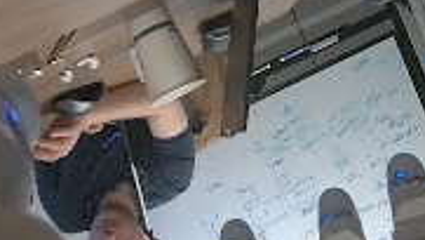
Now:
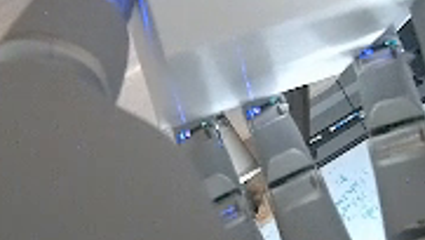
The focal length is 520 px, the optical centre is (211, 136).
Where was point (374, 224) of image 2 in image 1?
[310, 158]
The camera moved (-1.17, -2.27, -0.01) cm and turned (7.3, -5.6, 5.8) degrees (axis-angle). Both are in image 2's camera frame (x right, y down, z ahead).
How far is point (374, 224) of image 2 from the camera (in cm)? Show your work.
Same point in image 1: (310, 158)
Lens distortion: small, but non-square pixels can throw off triangulation
Estimated depth ≈ 193.1 cm
